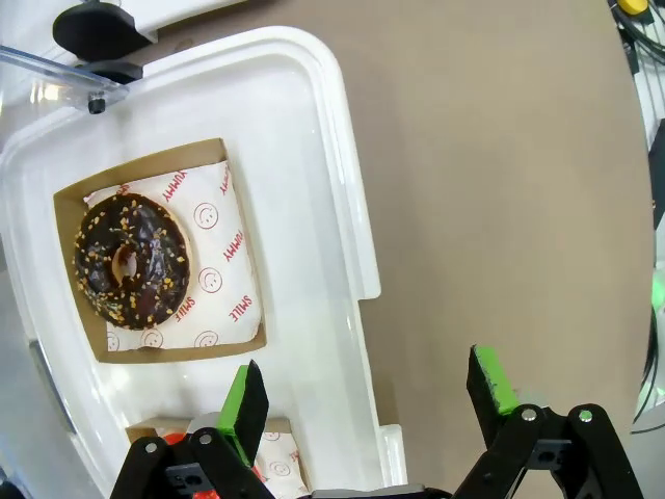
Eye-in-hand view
measured depth of the spot at (187, 137)	23 centimetres
range to the chocolate donut seen at (131, 265)	23 centimetres
distance between the spot at (387, 160) and the chocolate donut seen at (131, 265)	19 centimetres
sensor-to-spot at (208, 126) distance	23 centimetres
distance between the spot at (163, 189) and the spot at (500, 93)	24 centimetres
